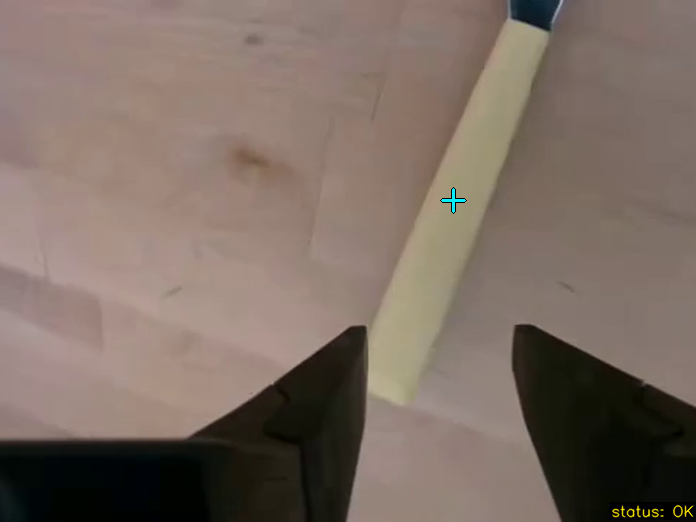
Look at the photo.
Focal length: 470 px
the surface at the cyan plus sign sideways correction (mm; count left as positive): -5
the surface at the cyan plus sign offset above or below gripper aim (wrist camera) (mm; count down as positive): -27
